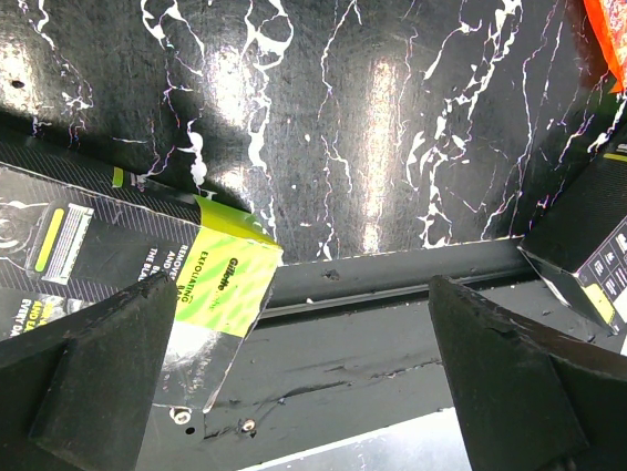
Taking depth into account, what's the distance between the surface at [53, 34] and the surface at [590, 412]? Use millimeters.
Roughly 231 millimeters in a straight line.
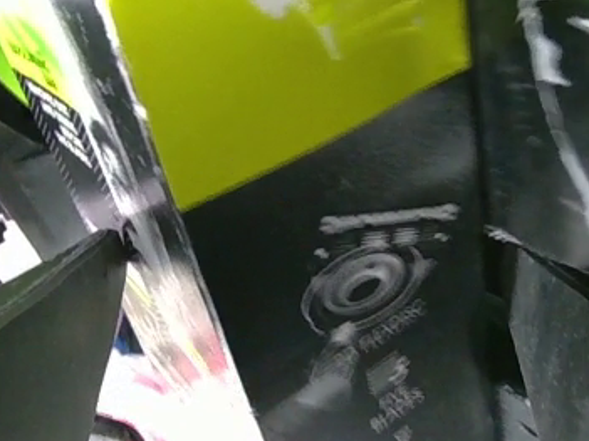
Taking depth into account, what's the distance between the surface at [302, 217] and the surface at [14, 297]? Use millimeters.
Roughly 48 millimeters in a straight line.
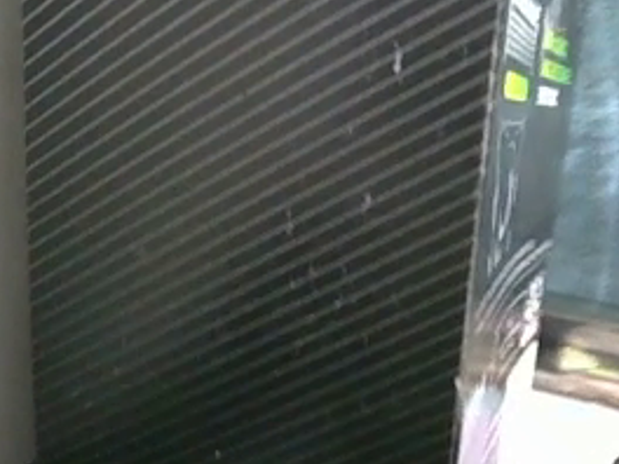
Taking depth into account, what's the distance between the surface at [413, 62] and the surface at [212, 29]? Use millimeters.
Roughly 23 millimeters in a straight line.
